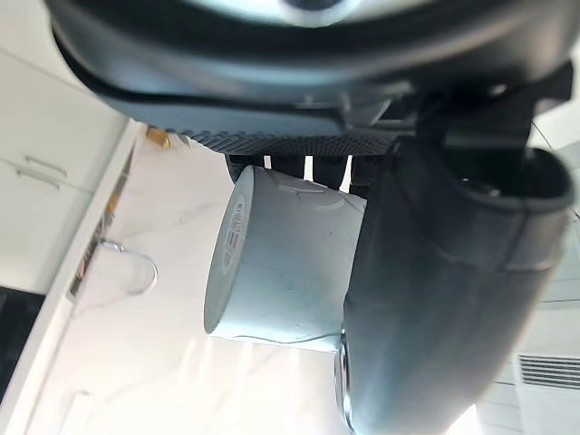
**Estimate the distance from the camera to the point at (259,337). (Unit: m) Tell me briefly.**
About 0.098 m from the camera.

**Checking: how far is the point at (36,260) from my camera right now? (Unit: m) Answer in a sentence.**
I'd estimate 0.962 m.

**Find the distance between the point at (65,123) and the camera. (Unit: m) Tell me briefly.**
Roughly 1.083 m from the viewpoint.

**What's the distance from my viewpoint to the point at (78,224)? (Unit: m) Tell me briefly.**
About 1.054 m.

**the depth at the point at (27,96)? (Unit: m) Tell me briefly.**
Estimated at 1.024 m.

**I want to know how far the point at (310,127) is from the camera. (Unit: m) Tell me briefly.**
Around 0.060 m.

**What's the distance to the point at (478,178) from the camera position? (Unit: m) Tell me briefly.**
Roughly 0.046 m.

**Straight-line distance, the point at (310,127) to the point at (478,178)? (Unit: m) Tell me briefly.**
approx 0.034 m

